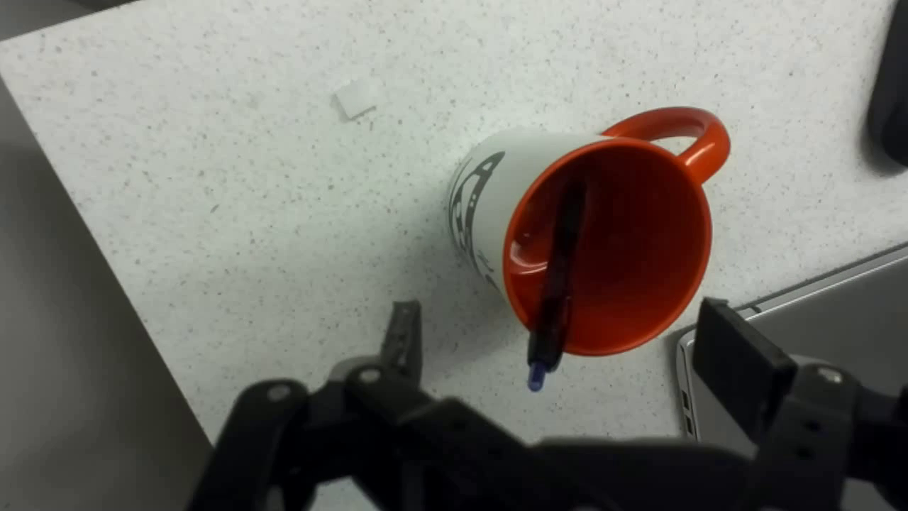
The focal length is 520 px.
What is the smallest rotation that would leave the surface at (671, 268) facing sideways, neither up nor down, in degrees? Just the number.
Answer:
5
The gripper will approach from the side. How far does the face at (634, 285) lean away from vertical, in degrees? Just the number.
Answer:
1
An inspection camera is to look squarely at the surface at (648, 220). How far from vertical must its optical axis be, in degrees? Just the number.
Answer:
89
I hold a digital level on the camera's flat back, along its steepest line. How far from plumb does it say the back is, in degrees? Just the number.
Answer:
70
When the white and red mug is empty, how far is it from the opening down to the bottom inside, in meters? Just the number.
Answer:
0.09
